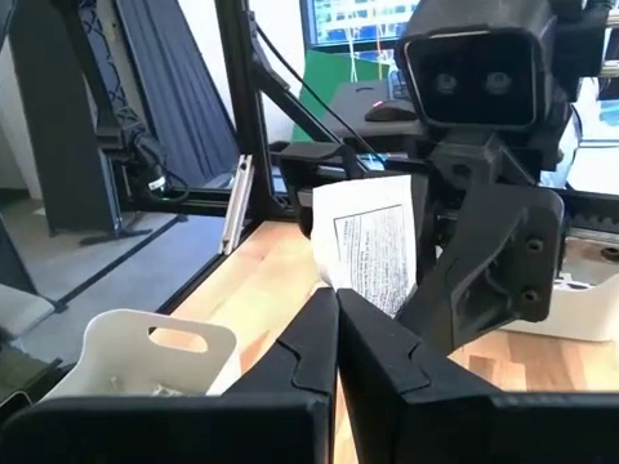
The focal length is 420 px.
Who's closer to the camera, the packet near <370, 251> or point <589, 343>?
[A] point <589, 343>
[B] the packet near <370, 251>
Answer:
[B] the packet near <370, 251>
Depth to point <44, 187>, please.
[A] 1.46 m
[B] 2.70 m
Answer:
[B] 2.70 m
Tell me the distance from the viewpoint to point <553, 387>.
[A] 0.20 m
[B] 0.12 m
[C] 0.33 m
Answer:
[C] 0.33 m
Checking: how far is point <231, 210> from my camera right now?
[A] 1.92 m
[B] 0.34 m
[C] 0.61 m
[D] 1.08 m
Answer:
[C] 0.61 m
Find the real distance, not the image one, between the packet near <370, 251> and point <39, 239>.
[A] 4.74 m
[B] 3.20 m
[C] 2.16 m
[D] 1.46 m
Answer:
[B] 3.20 m
